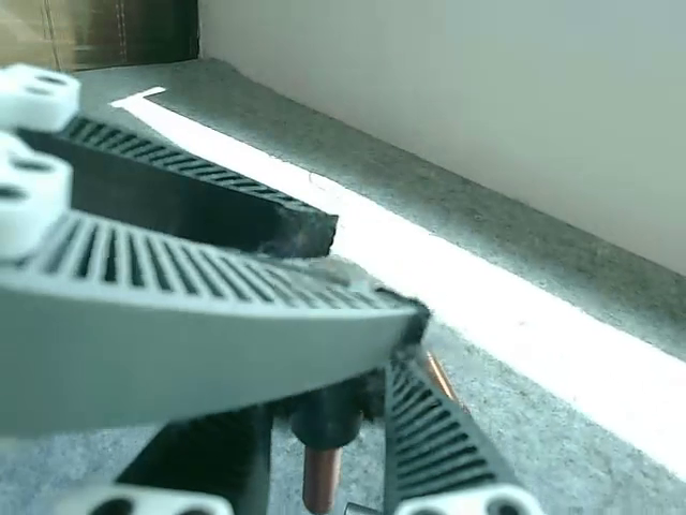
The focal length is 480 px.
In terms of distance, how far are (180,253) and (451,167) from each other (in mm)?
482

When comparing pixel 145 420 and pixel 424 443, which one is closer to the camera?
pixel 145 420

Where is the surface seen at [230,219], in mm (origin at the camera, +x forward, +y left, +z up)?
(115, 30, 9)

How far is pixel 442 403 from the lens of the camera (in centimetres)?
9.7

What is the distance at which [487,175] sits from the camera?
50.4 centimetres

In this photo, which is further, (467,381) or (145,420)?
(467,381)

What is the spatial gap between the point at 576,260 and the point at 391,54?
29.1cm

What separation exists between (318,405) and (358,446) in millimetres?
138

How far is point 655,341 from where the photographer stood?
1.116 feet

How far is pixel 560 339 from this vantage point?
1.071ft

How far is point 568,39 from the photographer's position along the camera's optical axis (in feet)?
1.35

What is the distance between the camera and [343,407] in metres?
0.12

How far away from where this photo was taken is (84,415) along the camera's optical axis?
55mm

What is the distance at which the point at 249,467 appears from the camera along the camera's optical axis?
84mm

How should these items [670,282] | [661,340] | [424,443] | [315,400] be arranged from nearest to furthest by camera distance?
1. [424,443]
2. [315,400]
3. [661,340]
4. [670,282]

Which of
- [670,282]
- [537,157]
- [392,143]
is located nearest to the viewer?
[670,282]

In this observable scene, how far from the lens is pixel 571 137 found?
0.44 meters

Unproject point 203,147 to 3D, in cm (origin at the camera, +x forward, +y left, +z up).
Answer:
(48.6, 15.3, 11.1)

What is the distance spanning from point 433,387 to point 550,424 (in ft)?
0.65

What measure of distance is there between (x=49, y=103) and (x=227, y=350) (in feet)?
0.23

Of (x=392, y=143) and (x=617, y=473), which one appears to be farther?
(x=392, y=143)

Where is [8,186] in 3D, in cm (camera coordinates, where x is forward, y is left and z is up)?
(6.1, 4.4, 0.9)

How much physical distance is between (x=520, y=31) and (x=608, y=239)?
205 millimetres
